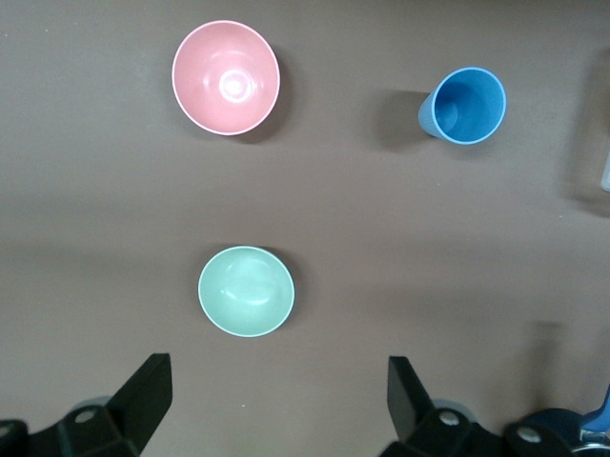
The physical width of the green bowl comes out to 14 centimetres.
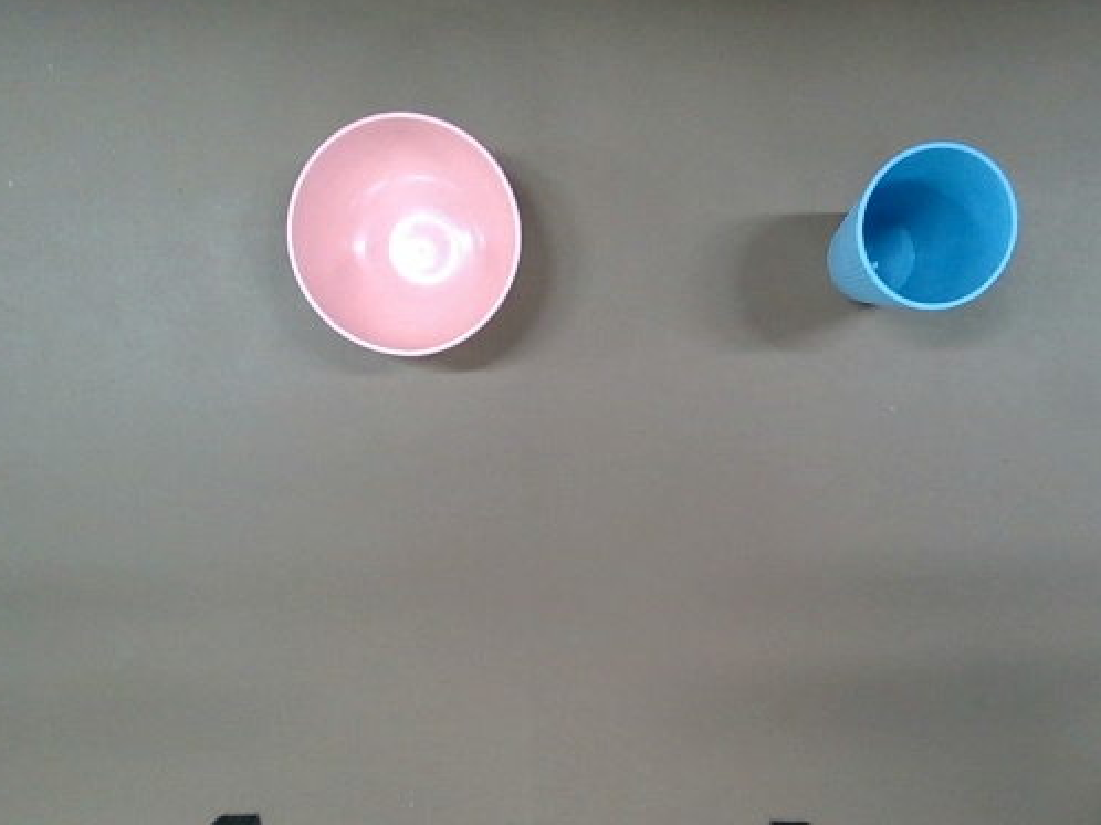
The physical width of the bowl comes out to 14 centimetres.
